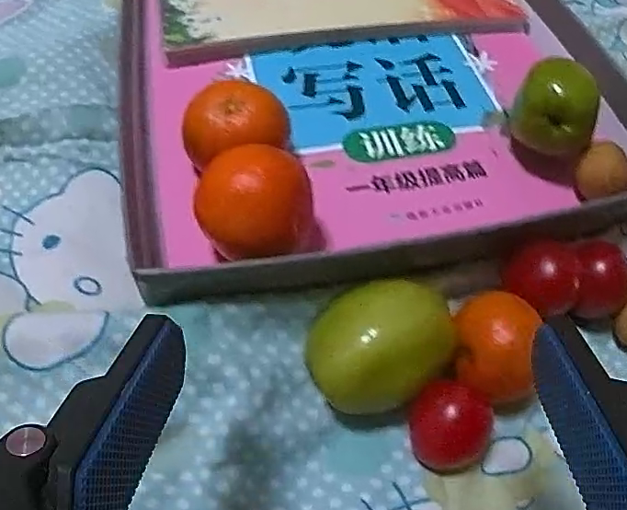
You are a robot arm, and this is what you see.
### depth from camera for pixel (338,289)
19.2 centimetres from the camera.

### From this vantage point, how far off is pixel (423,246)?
18.2 centimetres, roughly.

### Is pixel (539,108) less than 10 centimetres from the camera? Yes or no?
No

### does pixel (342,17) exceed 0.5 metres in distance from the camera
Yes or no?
No

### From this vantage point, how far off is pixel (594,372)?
It's roughly 9.2 centimetres from the lens.

